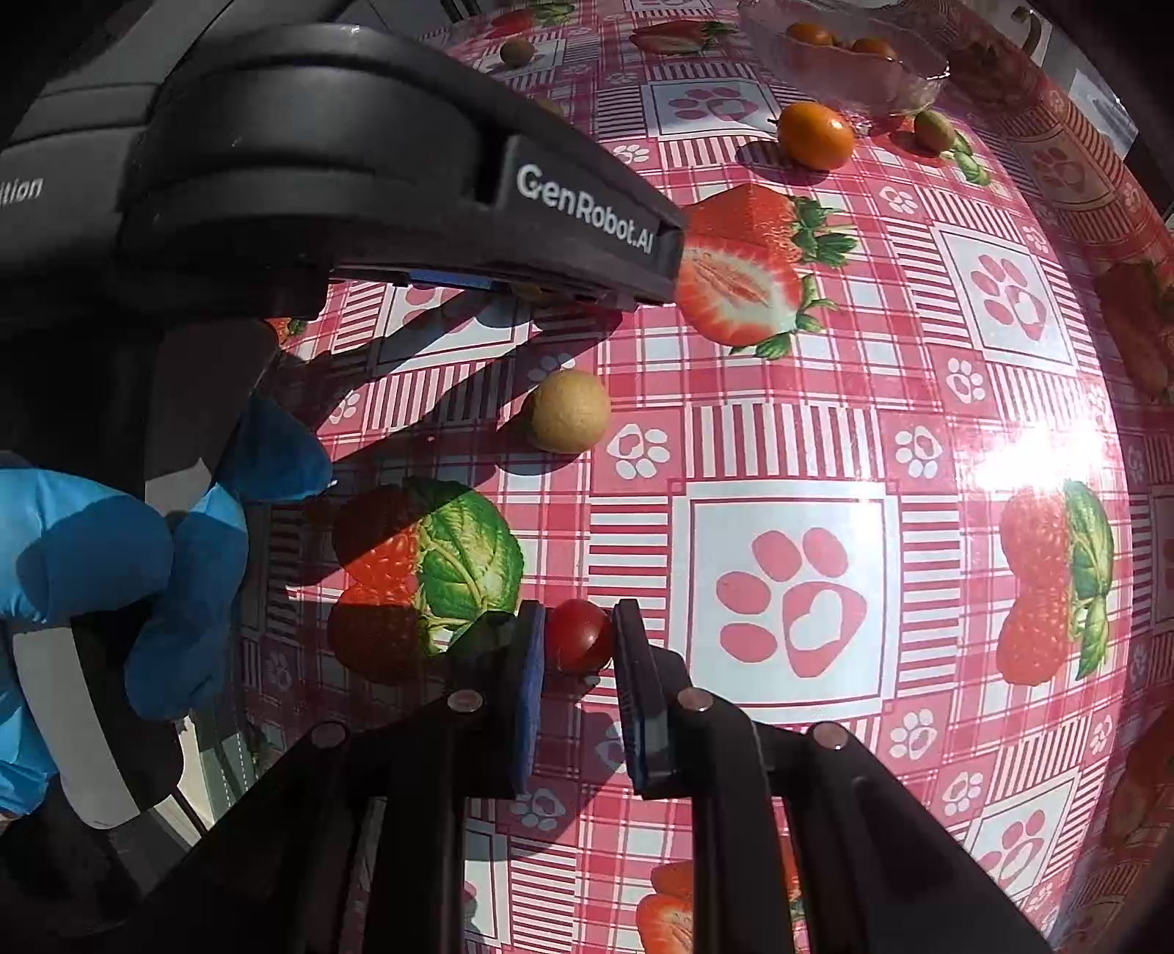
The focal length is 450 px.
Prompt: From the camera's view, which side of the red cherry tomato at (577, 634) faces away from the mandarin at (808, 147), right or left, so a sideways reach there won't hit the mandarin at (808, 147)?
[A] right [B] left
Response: [B] left

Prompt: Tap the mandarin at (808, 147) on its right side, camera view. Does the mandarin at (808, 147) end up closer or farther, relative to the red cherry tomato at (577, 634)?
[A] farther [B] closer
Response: [B] closer

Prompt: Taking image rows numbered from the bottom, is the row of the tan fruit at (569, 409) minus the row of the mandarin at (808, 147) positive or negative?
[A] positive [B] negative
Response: [B] negative

